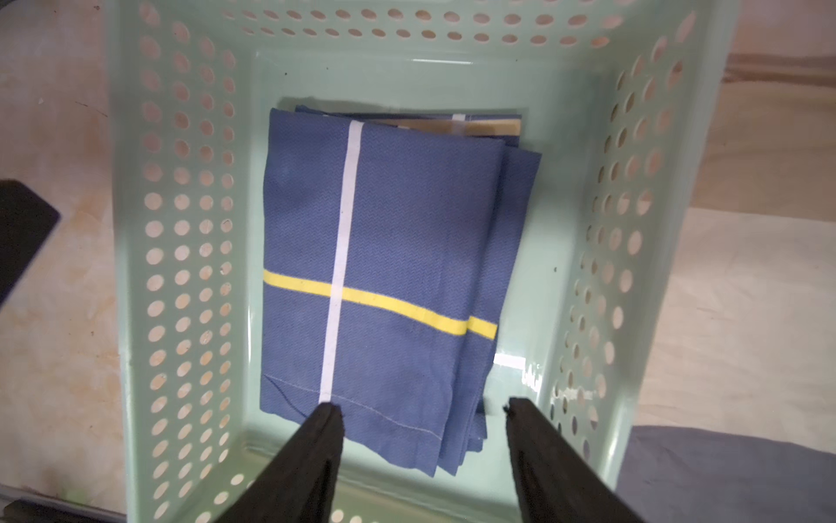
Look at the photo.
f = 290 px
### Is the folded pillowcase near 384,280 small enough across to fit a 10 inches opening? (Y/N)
Y

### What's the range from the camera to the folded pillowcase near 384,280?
About 7.3 inches from the camera.

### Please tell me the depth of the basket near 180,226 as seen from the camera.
It's about 7.0 inches away.

